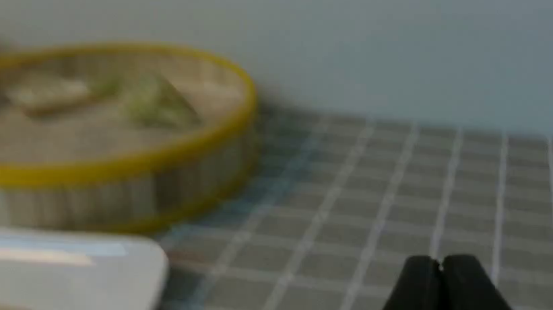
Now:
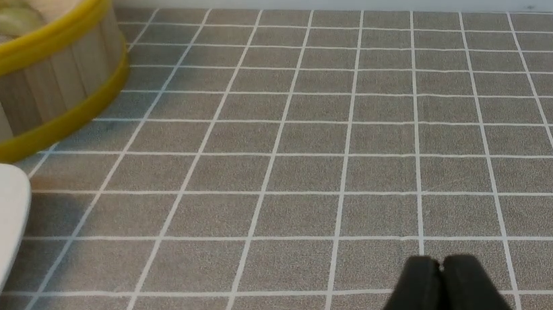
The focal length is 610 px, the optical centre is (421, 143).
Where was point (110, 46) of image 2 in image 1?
[245, 144]
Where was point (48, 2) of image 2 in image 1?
[203, 103]
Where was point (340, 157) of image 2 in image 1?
hidden
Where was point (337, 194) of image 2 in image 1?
hidden
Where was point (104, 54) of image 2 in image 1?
[240, 150]
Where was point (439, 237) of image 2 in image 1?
out of view
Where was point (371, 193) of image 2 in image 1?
hidden
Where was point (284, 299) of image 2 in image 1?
out of view
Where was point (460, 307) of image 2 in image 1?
on the gripper
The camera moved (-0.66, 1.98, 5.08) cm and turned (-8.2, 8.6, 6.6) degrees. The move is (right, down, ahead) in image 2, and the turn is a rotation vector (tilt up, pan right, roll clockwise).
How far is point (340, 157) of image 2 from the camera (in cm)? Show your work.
Same point in image 1: hidden, so can't triangulate
Depth ≈ 40.5 cm
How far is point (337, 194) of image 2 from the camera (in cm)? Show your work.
Same point in image 1: hidden, so can't triangulate
Depth ≈ 37.3 cm
